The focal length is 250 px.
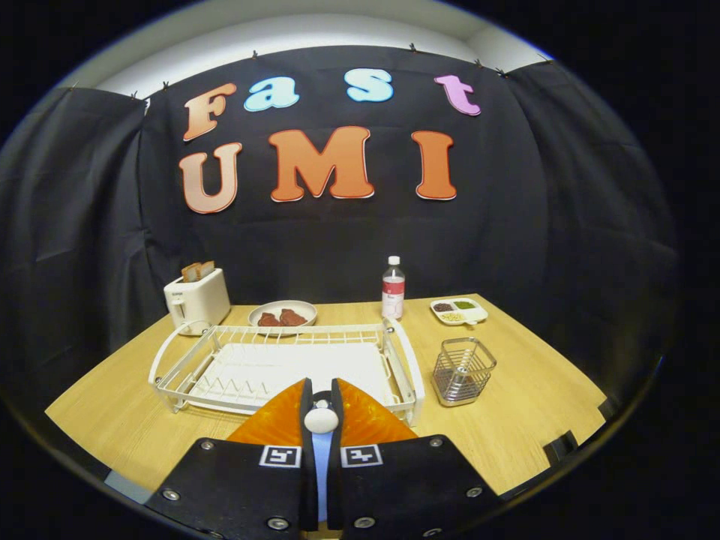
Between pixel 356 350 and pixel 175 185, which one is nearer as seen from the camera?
pixel 356 350

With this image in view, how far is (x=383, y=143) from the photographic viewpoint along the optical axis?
0.733 metres

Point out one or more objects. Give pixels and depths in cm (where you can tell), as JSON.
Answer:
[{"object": "spoon", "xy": [321, 457]}, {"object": "bottle", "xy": [393, 288], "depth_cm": 61.2}, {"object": "white dish rack", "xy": [283, 368], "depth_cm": 41.8}, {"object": "metal wire basket", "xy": [462, 370]}, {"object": "small divided dish", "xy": [458, 310], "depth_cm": 65.2}, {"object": "orange plate", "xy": [369, 423], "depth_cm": 8.7}]

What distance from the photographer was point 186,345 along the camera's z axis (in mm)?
469

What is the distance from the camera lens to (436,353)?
1.572 feet

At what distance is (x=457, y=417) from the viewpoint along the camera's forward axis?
28.5cm

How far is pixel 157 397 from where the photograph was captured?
27.0cm

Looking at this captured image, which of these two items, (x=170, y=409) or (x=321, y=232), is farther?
(x=321, y=232)

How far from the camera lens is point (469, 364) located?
35.9cm

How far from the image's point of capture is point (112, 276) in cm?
58.6

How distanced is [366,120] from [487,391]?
928 millimetres

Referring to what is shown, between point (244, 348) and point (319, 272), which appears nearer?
point (244, 348)

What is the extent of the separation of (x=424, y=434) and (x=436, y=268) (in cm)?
67.3

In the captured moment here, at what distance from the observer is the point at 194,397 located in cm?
24.0

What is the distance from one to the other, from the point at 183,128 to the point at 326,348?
108.8 cm

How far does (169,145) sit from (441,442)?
3.946ft

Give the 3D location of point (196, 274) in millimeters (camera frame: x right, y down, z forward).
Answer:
(-434, 11, 550)

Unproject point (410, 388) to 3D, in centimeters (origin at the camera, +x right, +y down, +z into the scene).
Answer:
(7.4, 17.8, 28.6)
